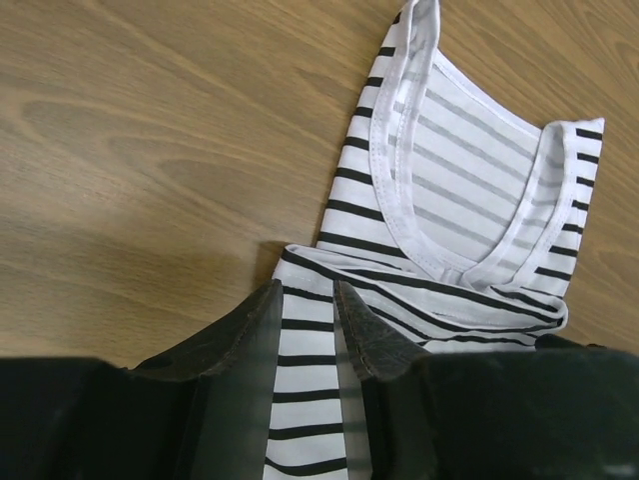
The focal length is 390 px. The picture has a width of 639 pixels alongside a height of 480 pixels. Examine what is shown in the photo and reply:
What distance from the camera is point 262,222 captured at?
20.8 centimetres

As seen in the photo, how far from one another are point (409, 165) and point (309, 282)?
89mm

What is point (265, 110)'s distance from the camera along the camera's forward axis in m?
0.205

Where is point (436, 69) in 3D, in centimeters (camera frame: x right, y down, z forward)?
(7.3, -11.2, 24.7)

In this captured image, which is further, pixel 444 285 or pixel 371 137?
pixel 444 285

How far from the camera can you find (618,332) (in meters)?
0.351

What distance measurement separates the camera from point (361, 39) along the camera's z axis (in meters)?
0.227

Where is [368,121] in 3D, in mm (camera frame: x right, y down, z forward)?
(26, -69, 217)

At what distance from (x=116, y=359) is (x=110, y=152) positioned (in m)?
0.096

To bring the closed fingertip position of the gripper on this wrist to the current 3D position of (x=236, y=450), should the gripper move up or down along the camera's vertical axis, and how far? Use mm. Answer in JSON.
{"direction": "down", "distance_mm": 24}

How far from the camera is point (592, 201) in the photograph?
32.6 centimetres

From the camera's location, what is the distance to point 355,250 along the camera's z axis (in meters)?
0.227

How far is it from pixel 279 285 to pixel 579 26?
33.3 centimetres

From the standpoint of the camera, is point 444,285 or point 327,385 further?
point 444,285

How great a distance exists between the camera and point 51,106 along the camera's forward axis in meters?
0.166

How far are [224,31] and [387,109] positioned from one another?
0.093m

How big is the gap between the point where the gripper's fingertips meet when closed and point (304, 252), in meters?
0.065

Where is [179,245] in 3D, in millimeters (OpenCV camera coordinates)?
(-70, 0, 191)

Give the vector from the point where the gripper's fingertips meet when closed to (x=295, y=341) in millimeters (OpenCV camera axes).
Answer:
(-9, 36, 65)

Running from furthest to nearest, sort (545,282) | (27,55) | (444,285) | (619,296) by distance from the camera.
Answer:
(619,296), (545,282), (444,285), (27,55)

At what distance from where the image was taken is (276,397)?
0.682 feet

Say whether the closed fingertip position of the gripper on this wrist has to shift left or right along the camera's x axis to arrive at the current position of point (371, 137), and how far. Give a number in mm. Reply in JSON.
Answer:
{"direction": "right", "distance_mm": 34}

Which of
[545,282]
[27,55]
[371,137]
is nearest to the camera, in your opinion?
[27,55]

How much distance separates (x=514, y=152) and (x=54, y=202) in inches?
11.19

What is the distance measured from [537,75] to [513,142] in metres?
0.059

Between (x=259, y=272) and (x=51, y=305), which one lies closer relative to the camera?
(x=51, y=305)

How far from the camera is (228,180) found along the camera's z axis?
0.199 meters
